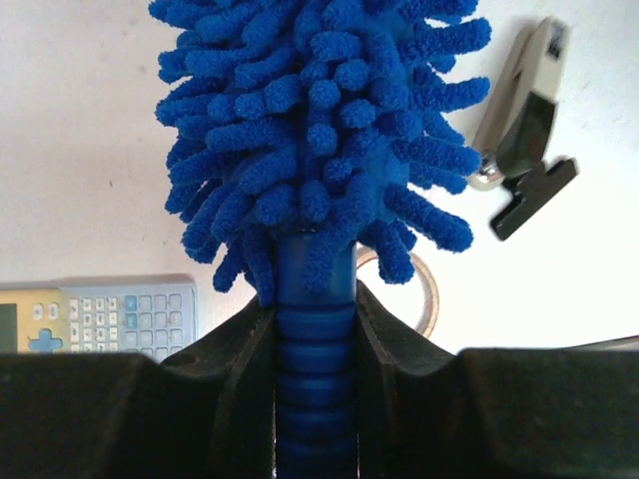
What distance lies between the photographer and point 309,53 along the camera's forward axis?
10.4cm

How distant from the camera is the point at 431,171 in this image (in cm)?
11.6

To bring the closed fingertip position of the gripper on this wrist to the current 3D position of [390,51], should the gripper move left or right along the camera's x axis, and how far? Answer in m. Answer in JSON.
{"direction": "right", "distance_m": 0.020}

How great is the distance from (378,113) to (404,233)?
3.6 cm

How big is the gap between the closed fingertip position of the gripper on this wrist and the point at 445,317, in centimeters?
22.6

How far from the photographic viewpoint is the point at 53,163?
0.964ft

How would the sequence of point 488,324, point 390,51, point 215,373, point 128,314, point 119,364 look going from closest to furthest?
point 119,364
point 215,373
point 390,51
point 128,314
point 488,324

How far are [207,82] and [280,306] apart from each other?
6.9 cm

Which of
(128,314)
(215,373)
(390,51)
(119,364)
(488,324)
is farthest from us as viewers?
(488,324)

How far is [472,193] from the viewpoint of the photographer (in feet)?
1.136

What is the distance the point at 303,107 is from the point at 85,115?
10.54 inches

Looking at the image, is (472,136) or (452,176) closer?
(452,176)

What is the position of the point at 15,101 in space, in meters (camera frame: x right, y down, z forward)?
(-0.228, -0.103, 0.291)

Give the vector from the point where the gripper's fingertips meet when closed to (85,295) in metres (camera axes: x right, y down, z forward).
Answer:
(-0.168, 0.023, 0.132)

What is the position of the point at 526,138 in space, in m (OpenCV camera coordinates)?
(0.155, -0.076, 0.292)

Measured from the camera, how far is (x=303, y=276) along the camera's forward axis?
0.351 feet

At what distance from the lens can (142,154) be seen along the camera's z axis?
304 millimetres

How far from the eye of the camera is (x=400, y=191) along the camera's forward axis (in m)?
0.108

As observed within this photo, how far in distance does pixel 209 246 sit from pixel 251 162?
0.028 meters

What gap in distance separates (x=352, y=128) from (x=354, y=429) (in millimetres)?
84

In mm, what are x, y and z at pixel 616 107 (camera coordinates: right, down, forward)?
(284, -126, 371)

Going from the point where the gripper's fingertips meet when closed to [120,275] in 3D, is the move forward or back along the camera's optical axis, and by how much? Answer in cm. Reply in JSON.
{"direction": "forward", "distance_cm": 15.0}

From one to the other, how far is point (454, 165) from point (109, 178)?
27.9 cm

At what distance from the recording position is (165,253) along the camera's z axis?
12.01 inches

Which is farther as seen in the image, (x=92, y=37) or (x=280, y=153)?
(x=92, y=37)

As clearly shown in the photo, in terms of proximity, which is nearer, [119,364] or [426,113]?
[119,364]

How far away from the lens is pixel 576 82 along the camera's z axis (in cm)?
36.5
